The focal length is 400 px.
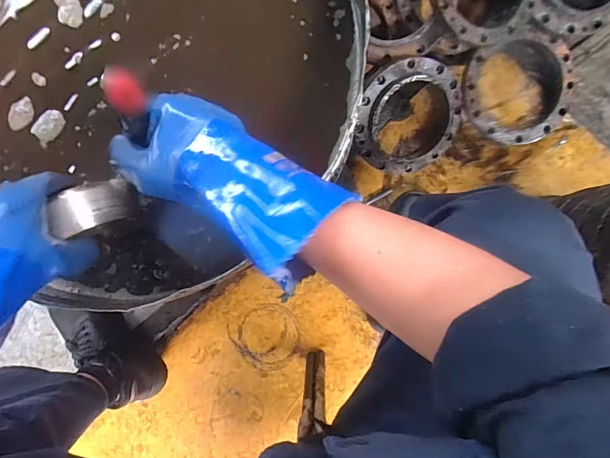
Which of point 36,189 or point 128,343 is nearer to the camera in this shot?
point 36,189

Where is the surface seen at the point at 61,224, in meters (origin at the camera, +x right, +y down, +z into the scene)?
(-0.240, -0.005, 0.383)

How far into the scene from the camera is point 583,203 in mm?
546

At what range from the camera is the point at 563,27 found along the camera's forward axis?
2.395ft

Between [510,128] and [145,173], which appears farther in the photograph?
[510,128]

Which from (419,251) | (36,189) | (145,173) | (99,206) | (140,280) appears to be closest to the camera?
(419,251)

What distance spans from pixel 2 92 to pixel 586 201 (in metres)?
0.759

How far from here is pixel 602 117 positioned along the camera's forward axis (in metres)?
0.807

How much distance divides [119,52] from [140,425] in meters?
0.694

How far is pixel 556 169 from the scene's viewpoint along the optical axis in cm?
79.4

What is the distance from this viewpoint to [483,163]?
79.3 cm

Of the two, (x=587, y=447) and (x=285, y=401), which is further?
(x=285, y=401)

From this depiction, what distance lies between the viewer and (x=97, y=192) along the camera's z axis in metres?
0.412

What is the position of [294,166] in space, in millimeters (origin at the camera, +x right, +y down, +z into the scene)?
(-8, -45, 289)

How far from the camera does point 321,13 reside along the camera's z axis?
1.528 ft

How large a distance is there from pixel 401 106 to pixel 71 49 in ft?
1.881

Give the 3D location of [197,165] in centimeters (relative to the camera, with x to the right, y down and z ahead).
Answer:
(-7.9, -4.6, 28.8)

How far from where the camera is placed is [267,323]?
78.0 cm

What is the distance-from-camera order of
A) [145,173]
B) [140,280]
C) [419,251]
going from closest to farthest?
[419,251]
[145,173]
[140,280]

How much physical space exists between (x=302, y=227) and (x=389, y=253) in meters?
0.057

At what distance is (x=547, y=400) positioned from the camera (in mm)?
189

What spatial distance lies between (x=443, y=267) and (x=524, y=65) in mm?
712

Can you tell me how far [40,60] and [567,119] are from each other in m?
0.872
